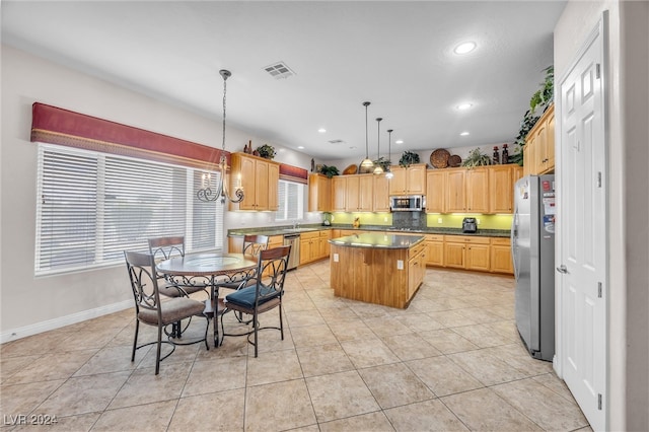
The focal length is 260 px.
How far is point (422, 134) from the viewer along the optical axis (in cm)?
550

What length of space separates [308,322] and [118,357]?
1910 millimetres

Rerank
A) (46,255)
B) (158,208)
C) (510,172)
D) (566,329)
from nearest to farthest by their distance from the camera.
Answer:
1. (566,329)
2. (46,255)
3. (158,208)
4. (510,172)

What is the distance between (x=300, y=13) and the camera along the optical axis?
2.16m

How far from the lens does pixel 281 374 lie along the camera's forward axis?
85.7 inches

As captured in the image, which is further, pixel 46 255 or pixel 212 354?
pixel 46 255

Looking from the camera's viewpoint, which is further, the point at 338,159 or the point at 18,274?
the point at 338,159

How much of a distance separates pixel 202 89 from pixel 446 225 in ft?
20.2

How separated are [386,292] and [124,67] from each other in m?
4.36

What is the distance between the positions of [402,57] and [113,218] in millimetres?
4163

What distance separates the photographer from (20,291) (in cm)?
274

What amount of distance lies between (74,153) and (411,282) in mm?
4768

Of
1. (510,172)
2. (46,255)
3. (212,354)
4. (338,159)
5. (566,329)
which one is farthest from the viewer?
(338,159)

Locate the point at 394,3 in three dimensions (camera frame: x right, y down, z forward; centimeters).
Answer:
(56, -170, 205)

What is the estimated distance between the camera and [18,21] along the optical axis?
2312 mm

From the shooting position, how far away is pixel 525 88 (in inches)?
136

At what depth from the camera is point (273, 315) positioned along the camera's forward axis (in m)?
3.44

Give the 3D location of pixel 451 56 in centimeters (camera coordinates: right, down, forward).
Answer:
(135, -170, 274)

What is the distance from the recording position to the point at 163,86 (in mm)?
3459

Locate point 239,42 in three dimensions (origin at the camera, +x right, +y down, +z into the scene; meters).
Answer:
(-0.83, -1.71, 2.53)

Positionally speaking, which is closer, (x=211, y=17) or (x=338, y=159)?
(x=211, y=17)

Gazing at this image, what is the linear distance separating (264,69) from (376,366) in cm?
336

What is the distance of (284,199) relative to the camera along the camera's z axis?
688 centimetres
